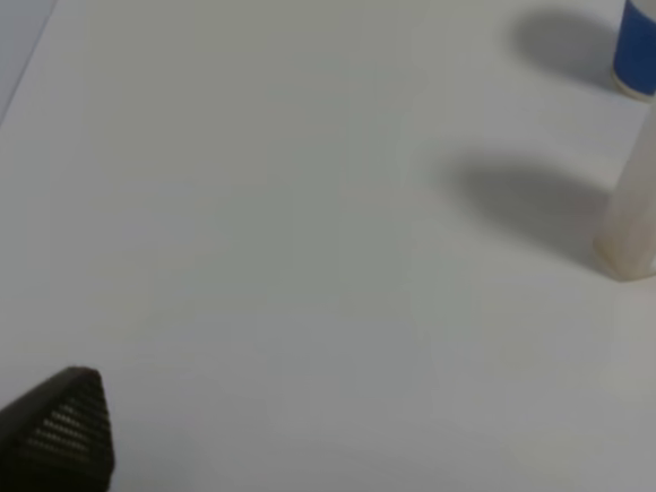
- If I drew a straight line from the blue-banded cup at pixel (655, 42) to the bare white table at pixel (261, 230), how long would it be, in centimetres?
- ~26.8 centimetres
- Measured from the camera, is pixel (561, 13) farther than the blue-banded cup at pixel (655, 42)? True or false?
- true
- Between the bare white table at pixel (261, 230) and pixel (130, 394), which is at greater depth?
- the bare white table at pixel (261, 230)
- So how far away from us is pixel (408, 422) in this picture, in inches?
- ~13.8 inches
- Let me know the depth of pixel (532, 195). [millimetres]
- ~430 millimetres
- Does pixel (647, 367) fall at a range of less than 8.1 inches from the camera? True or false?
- false
